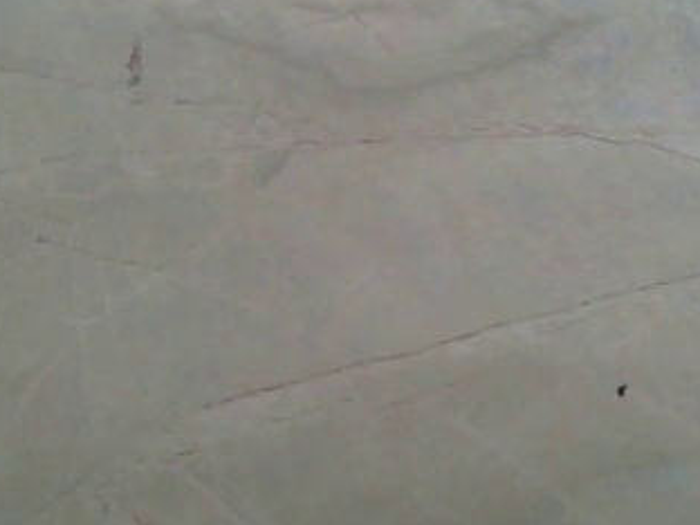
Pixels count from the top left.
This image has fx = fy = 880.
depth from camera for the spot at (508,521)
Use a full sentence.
From where the picture was taken, the spot at (508,521) is about 140 millimetres away.

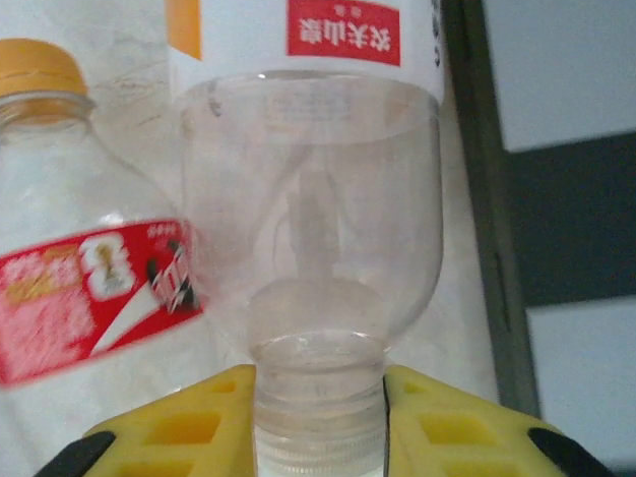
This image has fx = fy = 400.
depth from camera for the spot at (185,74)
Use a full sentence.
From where the picture was taken, the spot at (185,74) is about 72 millimetres away.

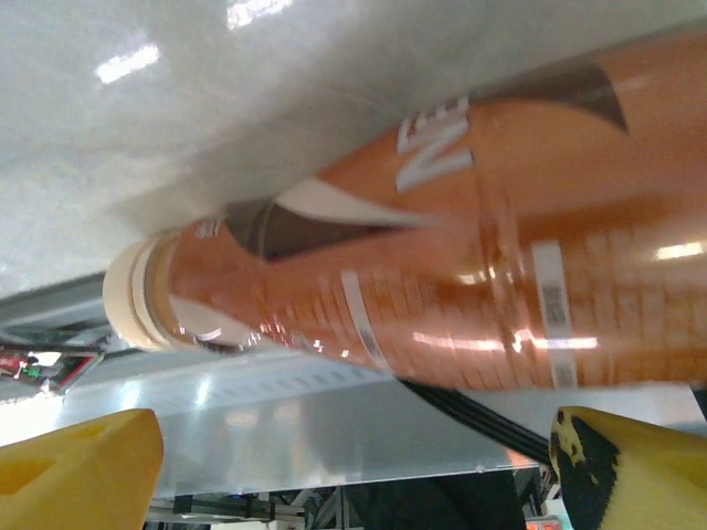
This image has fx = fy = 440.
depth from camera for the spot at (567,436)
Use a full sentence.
From where the picture was taken, the spot at (567,436) is about 87 millimetres away.

